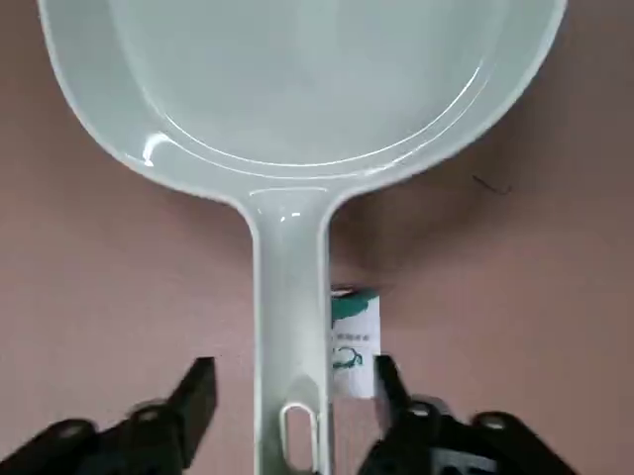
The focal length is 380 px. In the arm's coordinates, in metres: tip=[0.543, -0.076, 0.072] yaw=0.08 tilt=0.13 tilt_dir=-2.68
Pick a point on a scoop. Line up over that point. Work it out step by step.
Scoop: at (278, 109)
Spot straight below the gripper: (297, 373)
Offset right in the image ≈ -0.018 m
Offset up in the image ≈ 0.114 m
Image right, in the arm's axes = (cos(yaw), sin(yaw)) = (cos(0.08), sin(0.08)) = (0.997, 0.080)
Image up, in the arm's axes = (-sin(yaw), cos(yaw)) = (-0.080, 0.997)
Move = offset right × image right + offset up × image up = -0.018 × (0.997, 0.080) + 0.114 × (-0.080, 0.997) = (-0.027, 0.112) m
New position = tip + move = (0.543, -0.076) + (-0.027, 0.112) = (0.516, 0.036) m
Length of the move = √((-0.027)² + 0.112²) = 0.115 m
Lined up before moving (within 0.02 m)? 0.115 ≥ 0.02, so no
